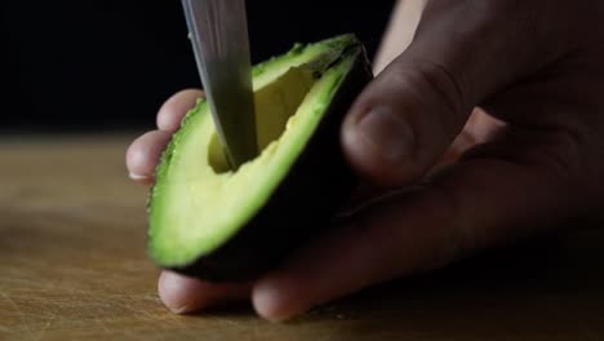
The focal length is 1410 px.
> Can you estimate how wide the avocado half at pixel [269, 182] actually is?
About 5.7 centimeters.
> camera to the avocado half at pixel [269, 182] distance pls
About 43.4 centimeters.
